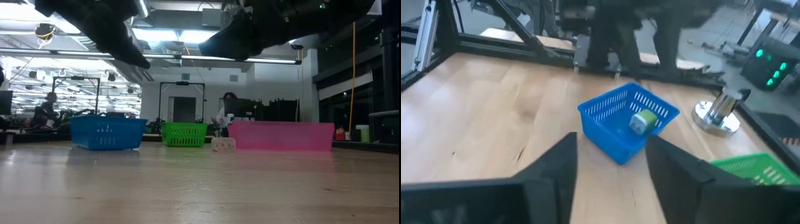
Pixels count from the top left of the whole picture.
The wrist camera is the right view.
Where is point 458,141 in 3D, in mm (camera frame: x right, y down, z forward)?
(-210, 45, 295)

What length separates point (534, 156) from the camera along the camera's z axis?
0.298 m

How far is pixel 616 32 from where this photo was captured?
21.8cm

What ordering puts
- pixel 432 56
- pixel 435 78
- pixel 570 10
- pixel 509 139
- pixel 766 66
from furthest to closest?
1. pixel 766 66
2. pixel 432 56
3. pixel 435 78
4. pixel 509 139
5. pixel 570 10

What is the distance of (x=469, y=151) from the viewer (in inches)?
11.19

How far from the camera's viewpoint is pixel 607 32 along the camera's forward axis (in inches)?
8.92

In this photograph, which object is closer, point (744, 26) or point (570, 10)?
point (570, 10)

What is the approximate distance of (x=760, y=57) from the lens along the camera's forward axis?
304.4cm

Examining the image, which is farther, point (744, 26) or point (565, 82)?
point (744, 26)

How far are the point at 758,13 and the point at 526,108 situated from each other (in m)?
4.460

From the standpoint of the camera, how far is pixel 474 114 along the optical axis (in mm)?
342

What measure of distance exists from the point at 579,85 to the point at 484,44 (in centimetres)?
27.0

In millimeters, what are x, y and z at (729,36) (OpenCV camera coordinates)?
(2537, -1476, 3938)

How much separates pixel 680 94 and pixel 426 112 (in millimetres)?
532

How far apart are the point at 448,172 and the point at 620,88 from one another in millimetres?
294

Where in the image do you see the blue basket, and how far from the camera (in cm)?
(627,122), 40.0 cm

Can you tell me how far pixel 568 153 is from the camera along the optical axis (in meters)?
0.077

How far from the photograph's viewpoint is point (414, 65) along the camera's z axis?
15.92 inches
